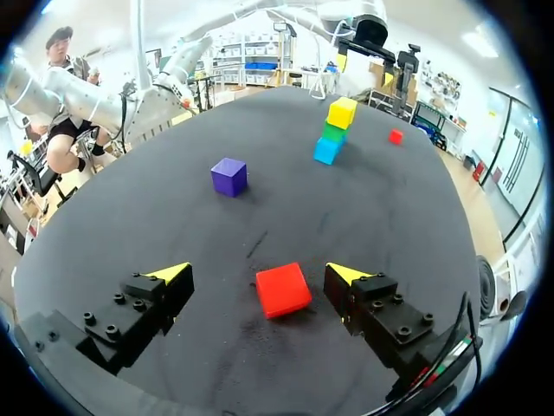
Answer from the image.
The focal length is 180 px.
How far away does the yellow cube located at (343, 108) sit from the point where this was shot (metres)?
The yellow cube located at (343, 108) appears at a camera distance of 0.209 meters.
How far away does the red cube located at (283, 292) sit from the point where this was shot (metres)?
The red cube located at (283, 292) appears at a camera distance of 0.107 meters.
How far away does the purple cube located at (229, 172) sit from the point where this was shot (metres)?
The purple cube located at (229, 172) appears at a camera distance of 0.188 meters.
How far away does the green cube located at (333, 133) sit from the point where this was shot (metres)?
The green cube located at (333, 133) appears at a camera distance of 0.245 meters.
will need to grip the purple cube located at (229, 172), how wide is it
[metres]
From the image, the width of the purple cube located at (229, 172) is estimated at 0.038 meters.
